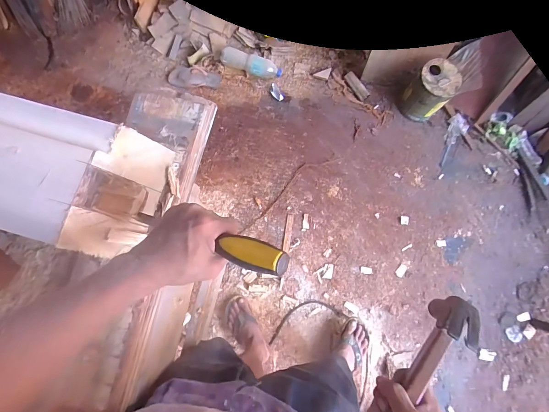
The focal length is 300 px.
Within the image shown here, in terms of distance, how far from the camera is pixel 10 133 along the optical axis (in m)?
0.40

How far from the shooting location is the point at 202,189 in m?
1.29

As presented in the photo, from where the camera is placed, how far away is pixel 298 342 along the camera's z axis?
1.20 metres

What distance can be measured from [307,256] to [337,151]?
482mm

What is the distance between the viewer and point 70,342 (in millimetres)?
270

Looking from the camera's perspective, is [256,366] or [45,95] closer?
[256,366]

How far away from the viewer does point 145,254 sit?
12.72 inches

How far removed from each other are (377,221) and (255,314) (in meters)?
0.64

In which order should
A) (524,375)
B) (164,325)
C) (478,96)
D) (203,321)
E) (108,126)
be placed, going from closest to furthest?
(108,126) → (164,325) → (203,321) → (524,375) → (478,96)

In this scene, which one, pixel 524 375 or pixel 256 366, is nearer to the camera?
pixel 256 366

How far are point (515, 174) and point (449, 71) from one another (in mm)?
597

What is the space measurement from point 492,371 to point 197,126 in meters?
1.44

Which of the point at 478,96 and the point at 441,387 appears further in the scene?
the point at 478,96

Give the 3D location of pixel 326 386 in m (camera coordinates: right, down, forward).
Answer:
(0.094, 0.328, 0.553)

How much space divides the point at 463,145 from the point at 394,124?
12.50 inches

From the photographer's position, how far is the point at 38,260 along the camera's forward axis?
1.511ft

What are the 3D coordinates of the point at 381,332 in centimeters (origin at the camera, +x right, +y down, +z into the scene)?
(42.1, 49.5, 119.3)

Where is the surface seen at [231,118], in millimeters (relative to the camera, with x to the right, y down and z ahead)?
(-195, -396, 1372)

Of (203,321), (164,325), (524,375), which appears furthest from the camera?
(524,375)

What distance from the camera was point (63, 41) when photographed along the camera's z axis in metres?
1.50

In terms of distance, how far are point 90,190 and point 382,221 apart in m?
1.13

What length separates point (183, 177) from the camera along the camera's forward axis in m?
0.47

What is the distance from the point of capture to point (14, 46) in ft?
4.79
